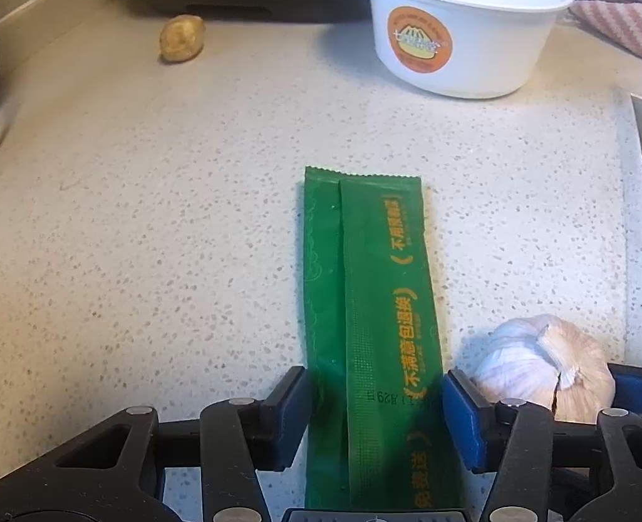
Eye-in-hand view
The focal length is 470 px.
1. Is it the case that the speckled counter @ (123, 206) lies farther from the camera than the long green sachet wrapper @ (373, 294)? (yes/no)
yes
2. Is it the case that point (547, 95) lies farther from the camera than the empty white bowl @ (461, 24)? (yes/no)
yes
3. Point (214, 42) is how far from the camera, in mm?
~362 mm
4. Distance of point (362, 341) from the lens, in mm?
~155 mm
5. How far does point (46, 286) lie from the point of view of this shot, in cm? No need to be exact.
~21 cm
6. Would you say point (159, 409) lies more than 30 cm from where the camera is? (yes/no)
no
